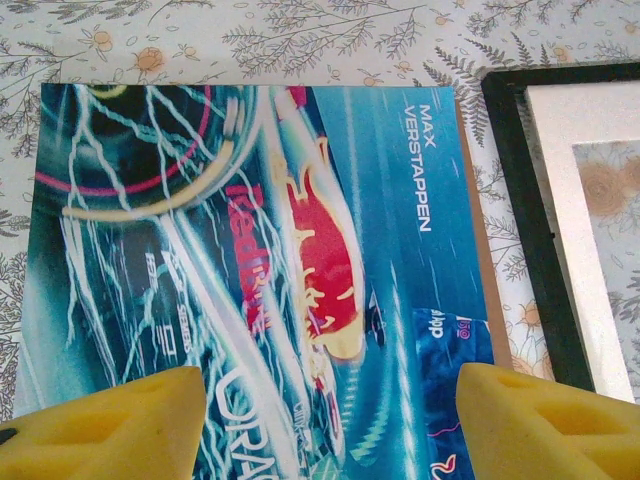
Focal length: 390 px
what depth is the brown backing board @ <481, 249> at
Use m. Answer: 0.281
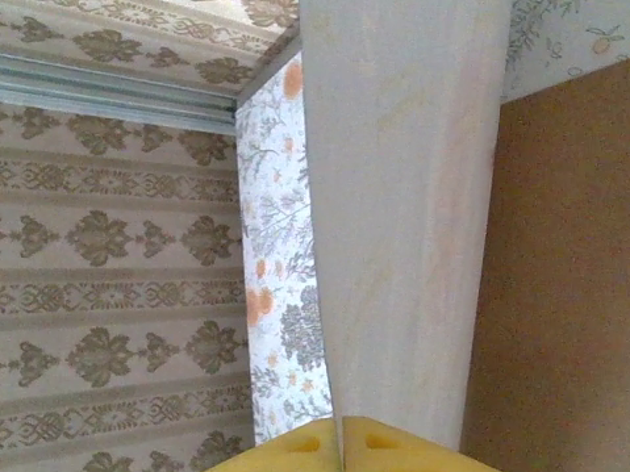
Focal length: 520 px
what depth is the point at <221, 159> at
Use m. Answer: 0.734
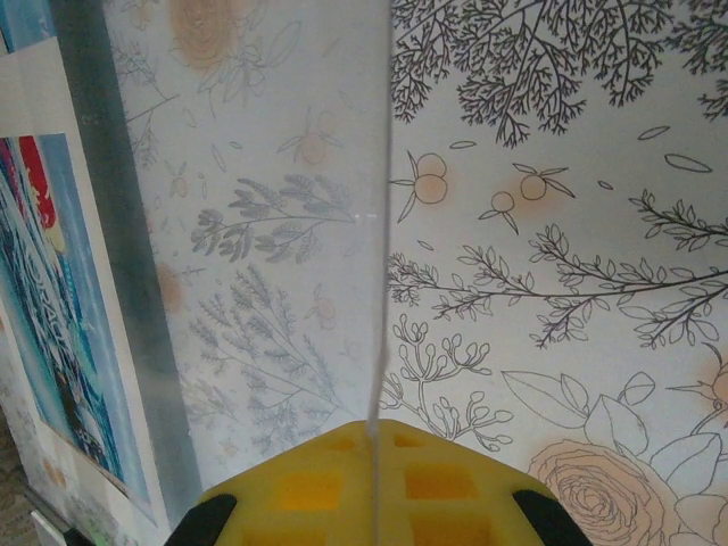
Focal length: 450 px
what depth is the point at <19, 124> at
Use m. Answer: 0.304
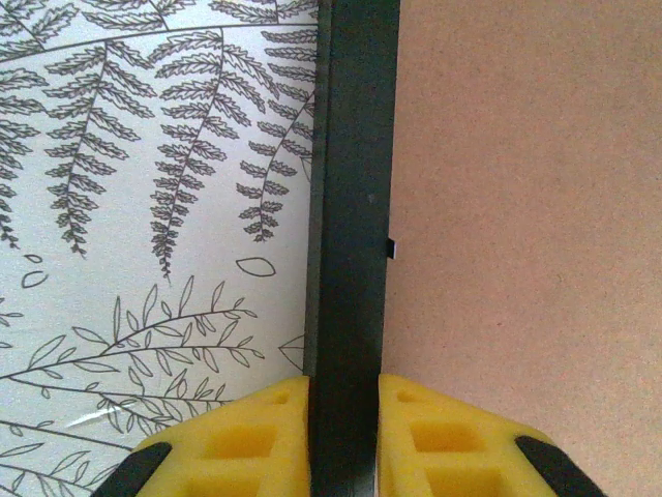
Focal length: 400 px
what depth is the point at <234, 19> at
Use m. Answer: 0.091
